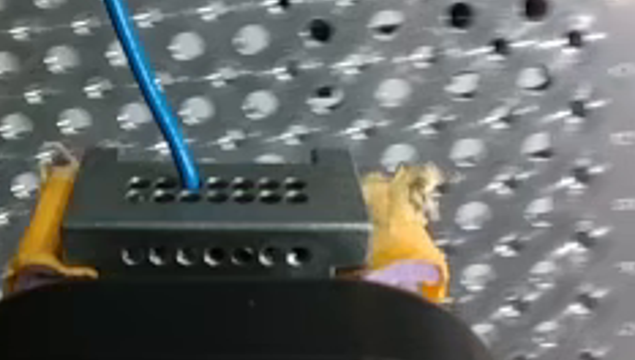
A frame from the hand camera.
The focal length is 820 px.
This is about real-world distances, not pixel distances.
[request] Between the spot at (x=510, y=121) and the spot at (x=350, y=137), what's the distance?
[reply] 5 cm
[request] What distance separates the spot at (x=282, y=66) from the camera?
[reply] 26 cm
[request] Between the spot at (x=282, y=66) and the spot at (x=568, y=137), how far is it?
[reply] 9 cm
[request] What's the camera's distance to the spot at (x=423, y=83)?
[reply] 27 cm
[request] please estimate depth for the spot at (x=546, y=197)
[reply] 28 cm
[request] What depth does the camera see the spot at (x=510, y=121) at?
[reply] 27 cm
